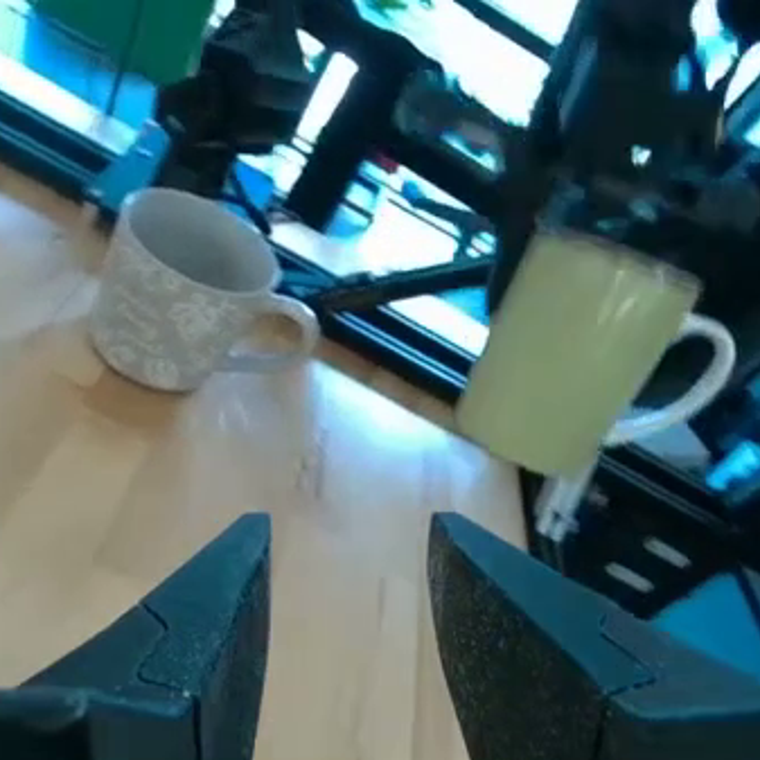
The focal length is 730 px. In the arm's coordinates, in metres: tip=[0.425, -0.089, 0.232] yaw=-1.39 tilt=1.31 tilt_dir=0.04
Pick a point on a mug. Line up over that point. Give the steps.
Mug: pixel (210, 301)
Spot straight below the gripper: below the image
Error right in the image ≈ 0.013 m
Error up in the image ≈ 0.303 m
Image right, in the arm's axes = (cos(yaw), sin(yaw)) = (cos(-1.39), sin(-1.39)) = (0.180, -0.984)
Image up, in the arm's axes = (-sin(yaw), cos(yaw)) = (0.984, 0.180)
Move = error right × image right + error up × image up = 0.013 × (0.180, -0.984) + 0.303 × (0.984, 0.180) = (0.300, 0.042) m
New position = tip + move = (0.425, -0.089) + (0.300, 0.042) = (0.725, -0.047) m
Distance to move = √(0.300² + 0.042²) = 0.303 m
Lined up to begin with (within 0.02 m)? 0.303 ≥ 0.02, so no
